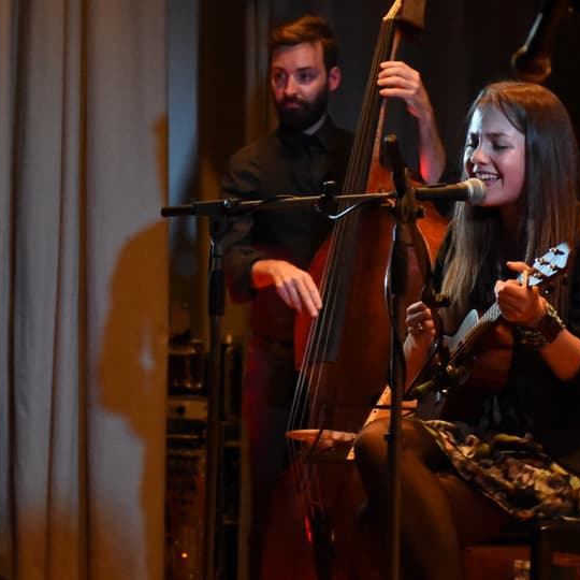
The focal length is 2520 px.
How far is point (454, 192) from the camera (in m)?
4.59
